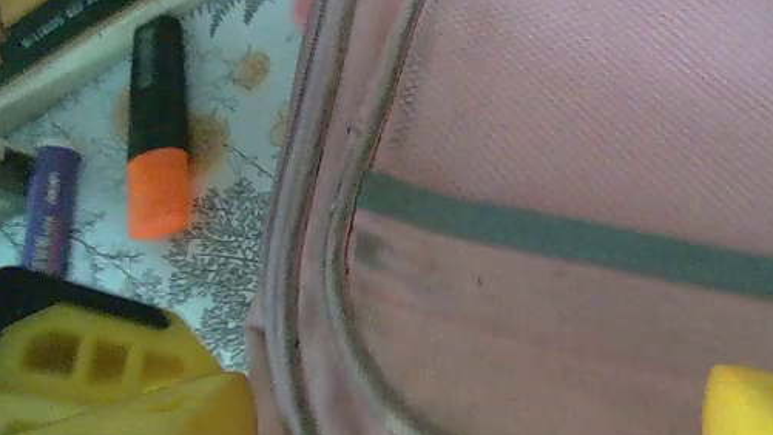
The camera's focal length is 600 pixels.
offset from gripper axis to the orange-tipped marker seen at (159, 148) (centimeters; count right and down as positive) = [-12.9, 2.5]
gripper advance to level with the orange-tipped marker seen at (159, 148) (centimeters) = 16.0
